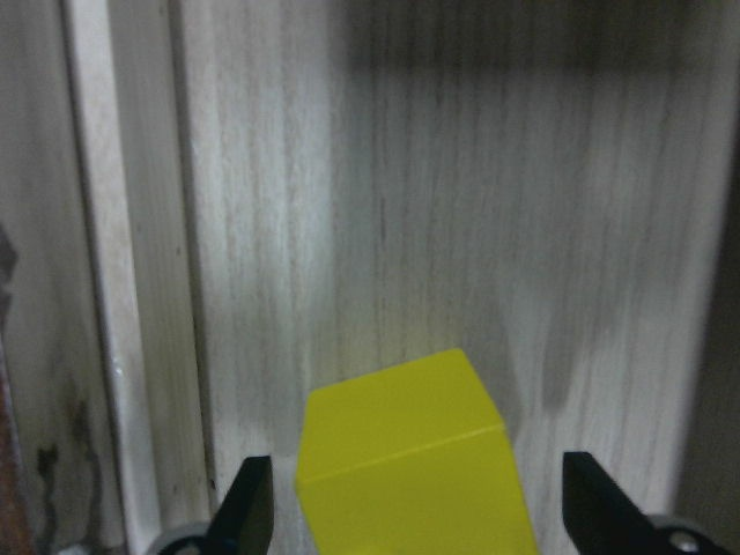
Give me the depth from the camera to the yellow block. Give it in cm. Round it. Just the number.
12
